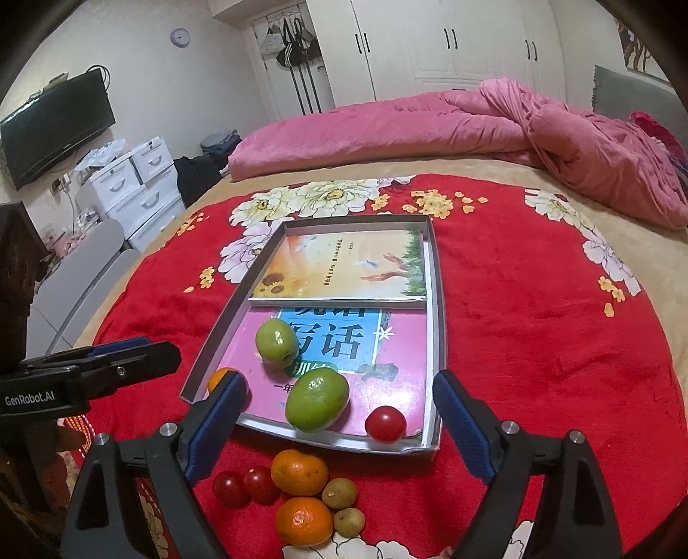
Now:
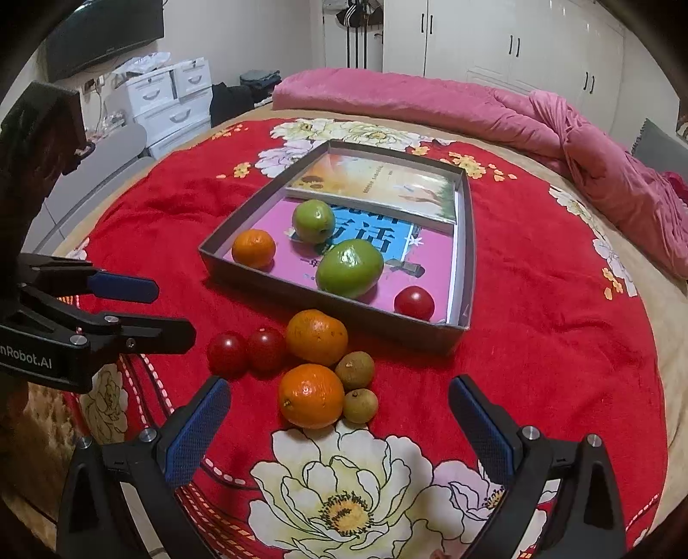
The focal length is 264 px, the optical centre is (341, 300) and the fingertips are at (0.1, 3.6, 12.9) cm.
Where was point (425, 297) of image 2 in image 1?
[395, 417]
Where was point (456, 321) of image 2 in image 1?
[430, 435]
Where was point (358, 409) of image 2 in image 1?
[346, 529]
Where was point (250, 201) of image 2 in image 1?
[216, 327]
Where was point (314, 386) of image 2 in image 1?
[301, 521]
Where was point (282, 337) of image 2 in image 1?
[270, 475]
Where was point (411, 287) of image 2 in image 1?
[381, 408]
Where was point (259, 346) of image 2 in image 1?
[253, 484]
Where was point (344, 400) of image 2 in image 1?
[332, 522]
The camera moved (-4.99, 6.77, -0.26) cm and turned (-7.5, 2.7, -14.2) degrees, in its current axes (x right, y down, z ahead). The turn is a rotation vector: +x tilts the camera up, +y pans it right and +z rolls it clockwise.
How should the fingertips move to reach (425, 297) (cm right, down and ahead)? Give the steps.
In image 1: (395, 417)
Lens distortion: too large to triangulate
Estimated depth ~ 18.3 cm
Right of the camera ~ 6.0 cm
Down from the camera ~ -0.2 cm
Offset = (right, down, depth) - fingertips = (6.0, -0.2, 18.3) - (0.1, 3.6, 12.9) = (5.9, -3.8, 5.4) cm
Would closing now pinch that exact spot? no
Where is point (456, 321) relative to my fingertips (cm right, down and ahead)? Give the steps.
In image 1: (430, 435)
Lens distortion: too large to triangulate
Estimated depth ~ 18.7 cm
Right of the camera ~ 8.7 cm
Down from the camera ~ 1.6 cm
Offset = (right, down, depth) - fingertips = (8.7, 1.6, 18.7) - (0.1, 3.6, 12.9) = (8.6, -2.0, 5.8) cm
Would closing now pinch that exact spot? no
